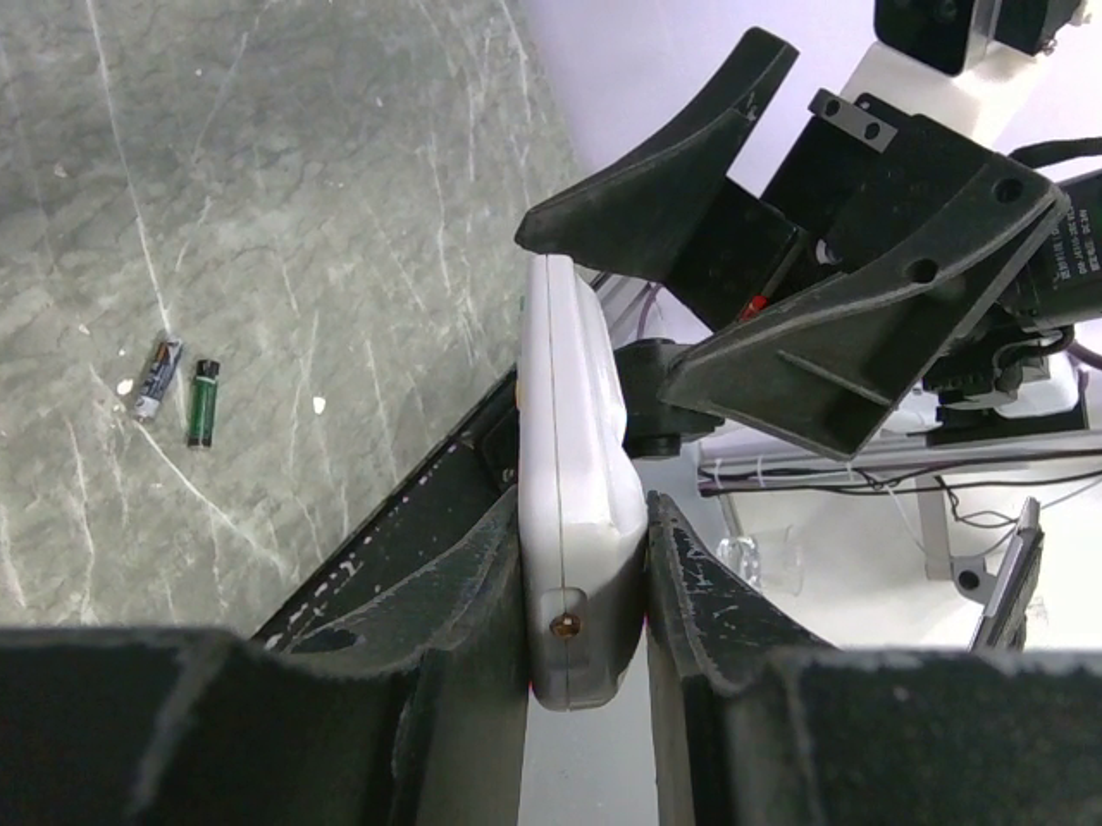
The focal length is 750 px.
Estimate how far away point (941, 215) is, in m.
0.211
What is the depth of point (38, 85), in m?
0.312
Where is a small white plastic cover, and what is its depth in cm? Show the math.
Pixel: (581, 489)
Opposite edges: (520, 484), (637, 479)
Size in the image = √((637 − 520)² + (484 − 479)²) = 117 px
Physical size ≈ 1.9 cm
Distance from the camera = focal length × physical size / size in the image = 750 × 1.9 / 117 = 12.2 cm
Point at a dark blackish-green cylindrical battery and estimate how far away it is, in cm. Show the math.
Pixel: (205, 379)
Opposite edges: (199, 448), (208, 359)
Size in the image = √((208 − 199)² + (448 − 359)²) = 89 px
Physical size ≈ 4.4 cm
Distance from the camera = focal length × physical size / size in the image = 750 × 4.4 / 89 = 37.1 cm
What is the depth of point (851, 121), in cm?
25.9
